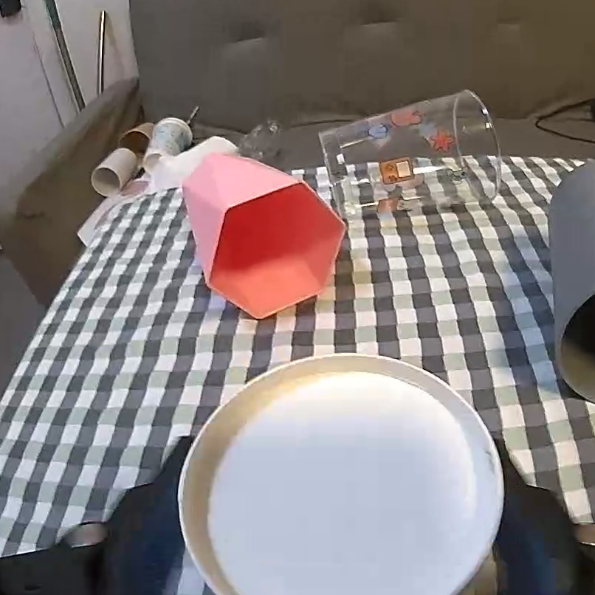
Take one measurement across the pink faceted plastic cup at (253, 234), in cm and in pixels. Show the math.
Actual span ~ 6.1 cm
Edge pixels: (205, 282), (305, 183)
Apparent span = sqrt((305 - 205)**2 + (282 - 183)**2) = 141 px
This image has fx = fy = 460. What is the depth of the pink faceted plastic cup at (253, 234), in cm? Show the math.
Distance = focal length * actual span / apparent span = 460 * 6.1 / 141 = 19.9 cm
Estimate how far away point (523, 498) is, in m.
0.08
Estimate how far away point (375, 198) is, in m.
0.25
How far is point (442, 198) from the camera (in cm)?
25.6
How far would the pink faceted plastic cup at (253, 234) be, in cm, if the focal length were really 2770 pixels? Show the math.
Distance = focal length * actual span / apparent span = 2770 * 6.1 / 141 = 119.8 cm
